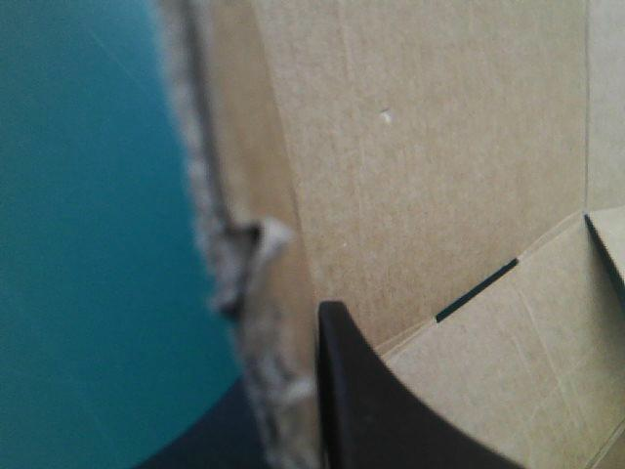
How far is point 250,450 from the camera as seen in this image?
62 mm

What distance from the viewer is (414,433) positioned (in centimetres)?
6.5

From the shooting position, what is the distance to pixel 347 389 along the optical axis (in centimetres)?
7.9

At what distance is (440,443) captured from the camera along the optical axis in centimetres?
6.2

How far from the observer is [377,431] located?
0.217ft

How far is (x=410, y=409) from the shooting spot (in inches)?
2.85

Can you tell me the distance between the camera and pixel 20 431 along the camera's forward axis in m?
0.29

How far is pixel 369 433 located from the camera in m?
0.07

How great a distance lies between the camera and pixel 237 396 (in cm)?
7.8

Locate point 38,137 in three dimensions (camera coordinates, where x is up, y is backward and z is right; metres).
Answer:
(0.041, -0.276, -0.153)
